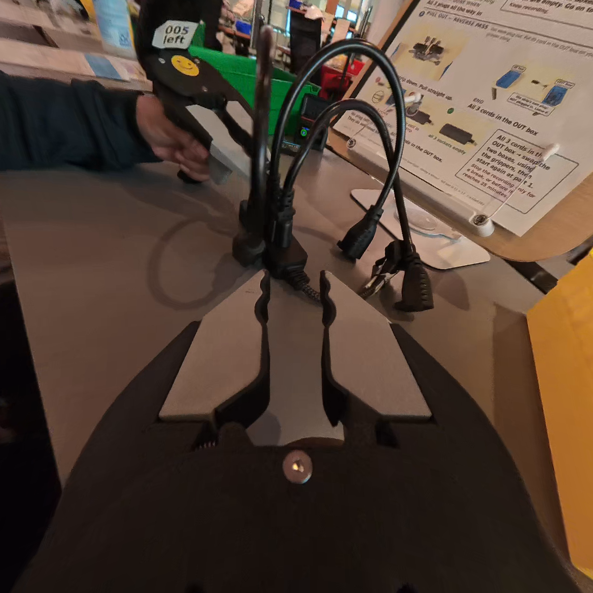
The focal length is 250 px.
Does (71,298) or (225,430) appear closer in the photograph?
(225,430)

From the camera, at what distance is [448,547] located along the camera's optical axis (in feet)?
0.132

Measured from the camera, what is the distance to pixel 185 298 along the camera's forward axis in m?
0.214

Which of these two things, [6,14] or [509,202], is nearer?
[509,202]

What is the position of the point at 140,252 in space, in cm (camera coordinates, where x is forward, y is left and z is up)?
(23.7, 14.9, 4.2)

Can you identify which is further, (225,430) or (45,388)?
(45,388)

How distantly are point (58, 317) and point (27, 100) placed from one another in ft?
0.816

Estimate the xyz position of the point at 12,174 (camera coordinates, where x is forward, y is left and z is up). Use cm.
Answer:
(26.9, 30.7, 13.2)

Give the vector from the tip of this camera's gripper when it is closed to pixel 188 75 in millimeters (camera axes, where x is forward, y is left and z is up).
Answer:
(96, 107, 206)

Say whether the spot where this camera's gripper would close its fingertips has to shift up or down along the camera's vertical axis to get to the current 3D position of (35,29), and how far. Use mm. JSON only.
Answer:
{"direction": "up", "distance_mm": 755}

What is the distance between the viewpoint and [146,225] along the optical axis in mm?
266

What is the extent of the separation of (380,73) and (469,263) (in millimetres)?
296

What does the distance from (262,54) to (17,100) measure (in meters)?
0.274

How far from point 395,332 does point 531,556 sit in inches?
2.25

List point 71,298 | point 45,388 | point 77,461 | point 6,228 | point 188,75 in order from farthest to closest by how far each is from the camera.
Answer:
point 188,75, point 6,228, point 71,298, point 45,388, point 77,461

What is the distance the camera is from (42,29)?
0.737 m

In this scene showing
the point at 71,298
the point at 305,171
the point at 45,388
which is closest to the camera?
the point at 45,388

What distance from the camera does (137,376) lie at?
0.073 m

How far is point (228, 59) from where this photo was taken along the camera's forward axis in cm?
59.0

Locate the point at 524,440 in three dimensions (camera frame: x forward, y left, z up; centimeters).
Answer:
(20.0, -18.4, -11.6)

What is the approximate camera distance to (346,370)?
0.246ft

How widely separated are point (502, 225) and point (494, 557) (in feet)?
1.001

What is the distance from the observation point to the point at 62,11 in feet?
3.195

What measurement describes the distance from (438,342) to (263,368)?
0.235 metres

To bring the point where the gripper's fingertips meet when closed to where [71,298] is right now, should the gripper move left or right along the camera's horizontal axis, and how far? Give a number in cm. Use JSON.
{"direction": "left", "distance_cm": 17.0}

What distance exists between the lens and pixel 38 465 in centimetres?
23.4

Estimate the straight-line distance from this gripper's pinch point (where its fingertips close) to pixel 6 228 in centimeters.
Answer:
26.5
